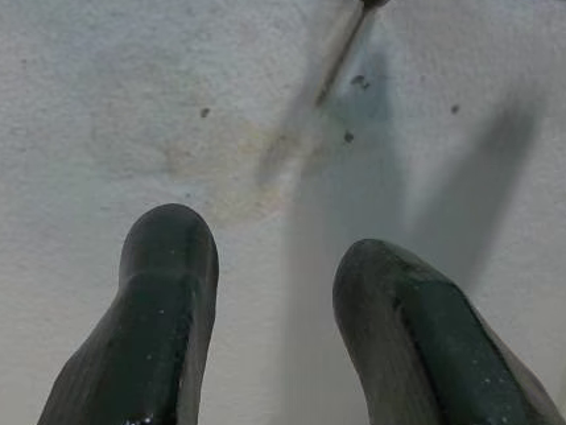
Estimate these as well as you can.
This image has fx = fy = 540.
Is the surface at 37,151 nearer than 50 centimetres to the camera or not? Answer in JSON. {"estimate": true}
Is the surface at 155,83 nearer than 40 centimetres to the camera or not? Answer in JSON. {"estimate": true}
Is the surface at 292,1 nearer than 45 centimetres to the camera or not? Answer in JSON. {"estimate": true}
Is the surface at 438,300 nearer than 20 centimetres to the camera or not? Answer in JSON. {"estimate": true}
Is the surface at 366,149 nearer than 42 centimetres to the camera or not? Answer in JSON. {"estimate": true}
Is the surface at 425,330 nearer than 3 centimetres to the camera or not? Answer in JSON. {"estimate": false}
